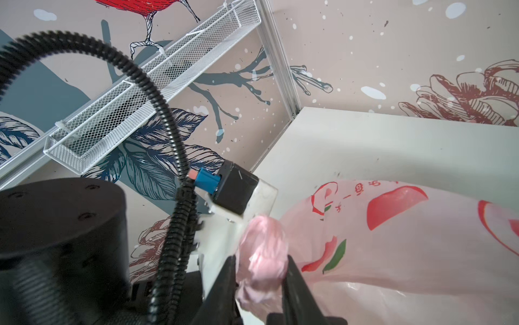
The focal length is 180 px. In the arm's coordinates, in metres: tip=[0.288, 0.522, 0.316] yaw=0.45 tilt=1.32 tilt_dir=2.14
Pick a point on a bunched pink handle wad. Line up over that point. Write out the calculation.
Bunched pink handle wad: at (262, 248)
Where the gripper would land: (256, 264)
Error right in the picture ≈ 0.008 m
Error up in the picture ≈ 0.001 m
Picture right, in the arm's axes = (cos(yaw), sin(yaw)) = (cos(0.45), sin(0.45)) = (0.900, 0.435)
Picture up, in the arm's axes = (-sin(yaw), cos(yaw)) = (-0.435, 0.900)
Move = error right × picture right + error up × picture up = 0.008 × (0.900, 0.435) + 0.001 × (-0.435, 0.900) = (0.007, 0.004) m
Target = tip + move = (0.288, 0.522) + (0.007, 0.004) = (0.295, 0.526) m
Length of the move = √(0.007² + 0.004²) = 0.008 m
Lined up already (within 0.02 m)? 0.008 < 0.02, so yes
